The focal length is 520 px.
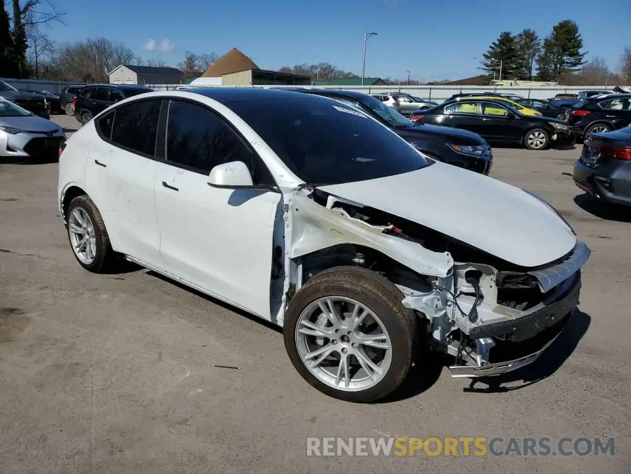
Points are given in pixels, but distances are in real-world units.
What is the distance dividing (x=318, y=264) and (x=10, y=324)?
8.02 feet

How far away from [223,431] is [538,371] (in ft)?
6.69

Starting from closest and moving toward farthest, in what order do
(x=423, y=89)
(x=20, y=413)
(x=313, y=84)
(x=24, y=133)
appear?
(x=20, y=413)
(x=24, y=133)
(x=423, y=89)
(x=313, y=84)

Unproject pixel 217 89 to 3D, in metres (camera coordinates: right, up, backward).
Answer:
(-0.82, 1.23, -4.33)

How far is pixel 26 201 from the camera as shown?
7898 mm

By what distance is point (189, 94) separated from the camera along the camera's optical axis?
158 inches

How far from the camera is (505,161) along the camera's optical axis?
13.2 meters

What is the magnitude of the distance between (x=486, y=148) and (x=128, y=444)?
26.4ft

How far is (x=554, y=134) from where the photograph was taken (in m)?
15.4

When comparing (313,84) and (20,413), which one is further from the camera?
(313,84)

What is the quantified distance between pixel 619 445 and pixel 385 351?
4.21 feet

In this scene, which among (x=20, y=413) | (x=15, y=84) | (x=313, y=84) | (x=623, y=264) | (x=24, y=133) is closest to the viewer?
(x=20, y=413)

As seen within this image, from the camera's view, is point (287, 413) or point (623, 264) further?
point (623, 264)

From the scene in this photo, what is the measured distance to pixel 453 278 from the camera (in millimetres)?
2783

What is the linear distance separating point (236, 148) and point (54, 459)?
208cm

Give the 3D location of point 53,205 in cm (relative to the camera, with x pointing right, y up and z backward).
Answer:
(-389, 47, -774)

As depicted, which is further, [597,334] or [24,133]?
[24,133]

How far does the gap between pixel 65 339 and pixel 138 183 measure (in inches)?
49.3

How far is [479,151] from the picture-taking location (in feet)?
29.4

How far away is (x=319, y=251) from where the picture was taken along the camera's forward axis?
3172 millimetres

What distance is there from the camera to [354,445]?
8.87ft

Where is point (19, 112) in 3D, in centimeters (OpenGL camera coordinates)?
(-663, 278, -1166)

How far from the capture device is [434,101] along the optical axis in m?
39.0
